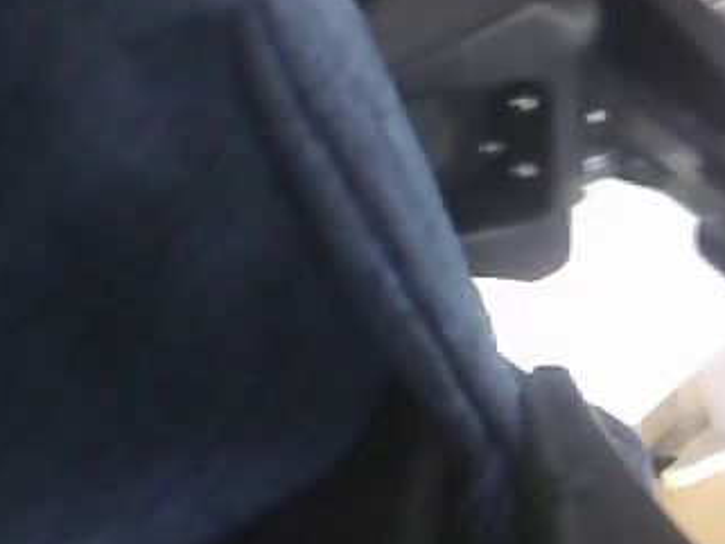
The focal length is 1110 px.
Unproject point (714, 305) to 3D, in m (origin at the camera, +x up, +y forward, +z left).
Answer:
(-0.019, 0.582, -0.187)

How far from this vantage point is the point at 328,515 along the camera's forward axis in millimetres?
90

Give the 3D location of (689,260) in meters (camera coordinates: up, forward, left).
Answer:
(0.005, 0.568, -0.170)

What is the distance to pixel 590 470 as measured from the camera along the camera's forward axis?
0.094m

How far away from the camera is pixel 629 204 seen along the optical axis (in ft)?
1.744

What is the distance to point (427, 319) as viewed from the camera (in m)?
0.096

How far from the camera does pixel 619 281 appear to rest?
20.54 inches

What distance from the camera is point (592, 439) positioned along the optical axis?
99mm

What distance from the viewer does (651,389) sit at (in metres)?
0.533

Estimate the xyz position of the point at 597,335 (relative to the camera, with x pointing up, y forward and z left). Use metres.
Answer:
(-0.029, 0.505, -0.107)

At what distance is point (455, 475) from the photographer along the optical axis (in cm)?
9.6

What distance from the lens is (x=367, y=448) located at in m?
0.100
